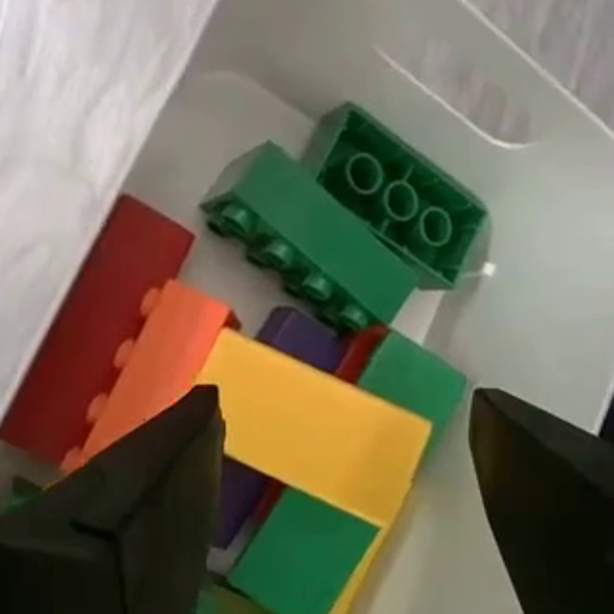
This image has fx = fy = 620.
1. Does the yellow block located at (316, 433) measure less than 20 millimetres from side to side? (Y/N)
N
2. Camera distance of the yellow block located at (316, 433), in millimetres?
~164 millimetres
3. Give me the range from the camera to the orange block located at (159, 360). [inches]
~6.7 inches
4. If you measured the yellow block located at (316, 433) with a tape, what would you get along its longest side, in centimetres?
~6.3 centimetres
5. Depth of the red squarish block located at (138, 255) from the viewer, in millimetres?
~179 millimetres
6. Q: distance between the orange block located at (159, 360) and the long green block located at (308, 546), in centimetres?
~6.8 centimetres
